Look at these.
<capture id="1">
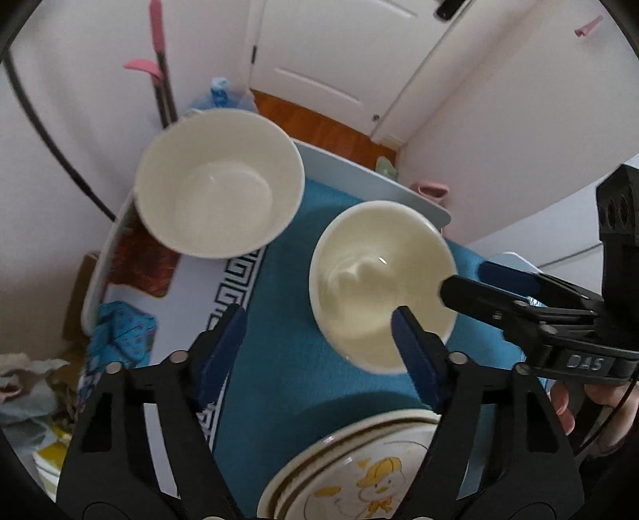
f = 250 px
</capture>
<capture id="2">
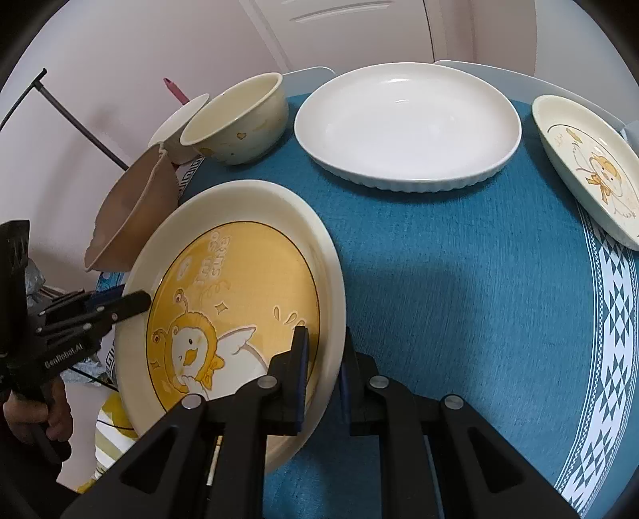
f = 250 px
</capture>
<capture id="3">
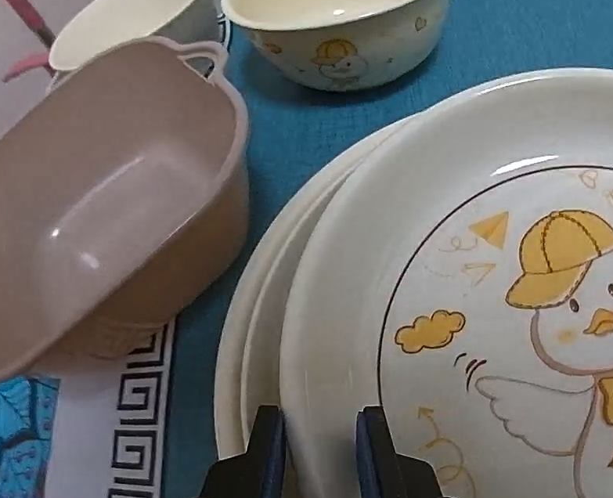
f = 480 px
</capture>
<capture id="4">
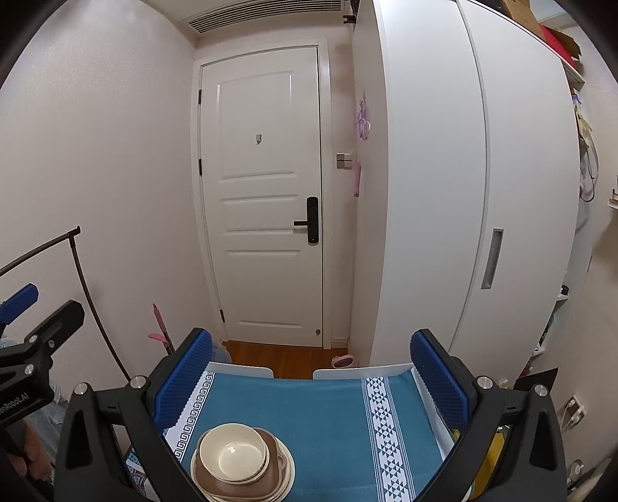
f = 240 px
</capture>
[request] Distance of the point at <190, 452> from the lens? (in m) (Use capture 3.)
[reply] Roughly 0.177 meters.
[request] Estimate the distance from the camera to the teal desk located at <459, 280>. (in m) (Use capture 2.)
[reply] About 0.125 meters.
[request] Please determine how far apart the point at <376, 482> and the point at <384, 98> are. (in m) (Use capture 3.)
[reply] Around 0.226 meters.
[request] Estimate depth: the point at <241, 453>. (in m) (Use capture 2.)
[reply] About 0.048 meters from the camera.
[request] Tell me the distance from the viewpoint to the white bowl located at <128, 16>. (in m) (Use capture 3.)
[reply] Depth: 0.312 meters.
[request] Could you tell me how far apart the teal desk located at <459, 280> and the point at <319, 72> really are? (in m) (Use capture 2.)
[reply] Around 0.253 meters, point to point.
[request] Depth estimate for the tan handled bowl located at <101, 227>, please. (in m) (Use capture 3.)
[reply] 0.255 meters.
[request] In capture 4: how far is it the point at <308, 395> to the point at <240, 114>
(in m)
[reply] Straight line: 1.431 meters.
